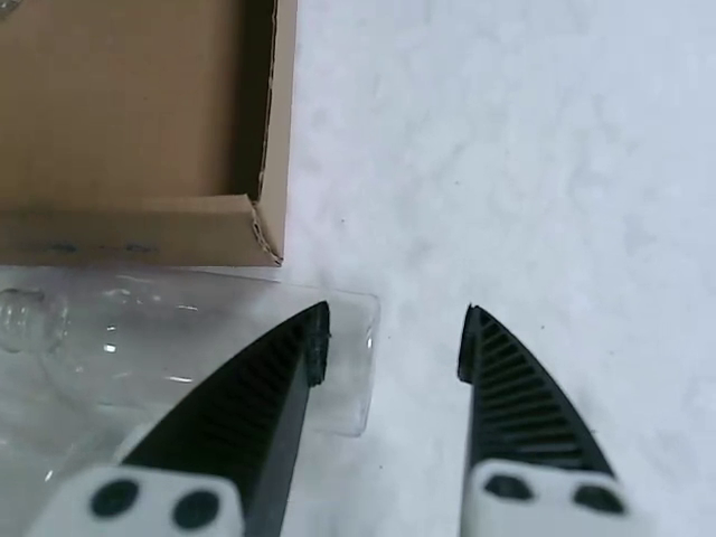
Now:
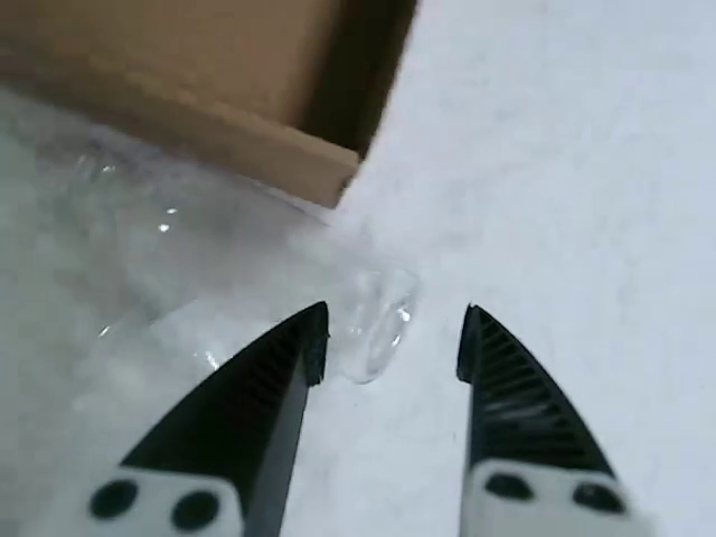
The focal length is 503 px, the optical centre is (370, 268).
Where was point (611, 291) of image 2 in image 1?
[599, 240]
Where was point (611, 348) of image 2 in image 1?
[623, 300]
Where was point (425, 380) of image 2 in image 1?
[429, 404]
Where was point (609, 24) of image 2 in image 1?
out of view
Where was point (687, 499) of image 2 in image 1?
out of view
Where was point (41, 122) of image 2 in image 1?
out of view
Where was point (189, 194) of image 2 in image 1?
[125, 296]
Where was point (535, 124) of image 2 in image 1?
[453, 105]
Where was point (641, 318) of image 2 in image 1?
[644, 256]
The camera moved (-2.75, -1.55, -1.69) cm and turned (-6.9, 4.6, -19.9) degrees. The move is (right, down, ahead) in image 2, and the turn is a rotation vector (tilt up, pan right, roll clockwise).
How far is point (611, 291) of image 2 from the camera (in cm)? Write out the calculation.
In image 1: (599, 240)
Lens distortion: small
With the camera's turn undone = (599, 240) rotated by (6.9, -4.6, 19.9) degrees = (560, 253)
Disparity in x = 560 - 611 = -51 px
Pixels from centre = 560 - 370 = 190 px
Depth = (focal length * move right - pixels from centre * move ahead) / disparity = (503 * (-2.75) - 190 * (-1.69)) / (-51) = (-1383.25 - (-321.1)) / (-51) = -1062.15 / (-51) = 20.8 cm
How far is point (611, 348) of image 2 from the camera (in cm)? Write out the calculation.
In image 1: (623, 300)
Lens distortion: small
With the camera's turn undone = (623, 300) rotated by (6.9, -4.6, 19.9) degrees = (558, 314)
Disparity in x = 558 - 611 = -53 px
Pixels from centre = 558 - 370 = 188 px
Depth = (focal length * move right - pixels from centre * move ahead) / disparity = (503 * (-2.75) - 188 * (-1.69)) / (-53) = (-1383.25 - (-317.72)) / (-53) = -1065.53 / (-53) = 20.1 cm
